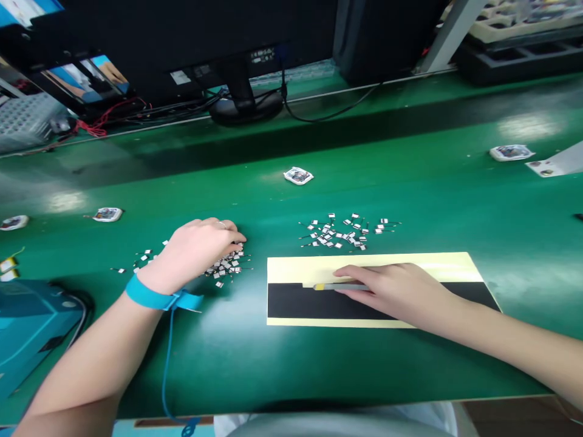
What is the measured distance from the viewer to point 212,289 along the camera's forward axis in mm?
255

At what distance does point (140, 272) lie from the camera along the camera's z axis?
0.563ft

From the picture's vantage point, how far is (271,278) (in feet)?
0.850

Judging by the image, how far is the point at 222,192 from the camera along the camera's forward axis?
360 millimetres

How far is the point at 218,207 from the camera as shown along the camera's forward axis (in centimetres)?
34.1

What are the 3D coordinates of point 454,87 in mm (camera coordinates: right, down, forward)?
(353, -379, 456)

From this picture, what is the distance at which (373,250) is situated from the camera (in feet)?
0.895

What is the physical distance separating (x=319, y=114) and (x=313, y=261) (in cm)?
44.4

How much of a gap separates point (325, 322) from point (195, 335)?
16.8cm

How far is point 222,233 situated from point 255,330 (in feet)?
0.543

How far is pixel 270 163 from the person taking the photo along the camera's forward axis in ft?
1.303

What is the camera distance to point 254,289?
252mm

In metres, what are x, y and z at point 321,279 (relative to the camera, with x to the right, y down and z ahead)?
(0.039, 0.108, 0.251)

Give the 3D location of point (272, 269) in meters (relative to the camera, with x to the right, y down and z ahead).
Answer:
(-0.029, 0.097, 0.268)

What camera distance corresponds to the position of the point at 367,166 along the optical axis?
1.200ft
